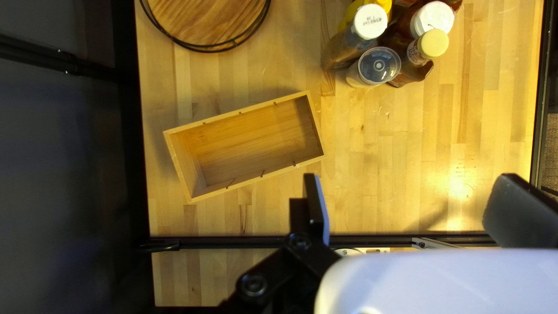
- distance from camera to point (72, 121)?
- 62.8 cm
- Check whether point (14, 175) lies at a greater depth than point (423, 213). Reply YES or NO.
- NO
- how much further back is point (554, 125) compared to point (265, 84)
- 45.2 cm
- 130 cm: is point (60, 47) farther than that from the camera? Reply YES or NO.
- NO
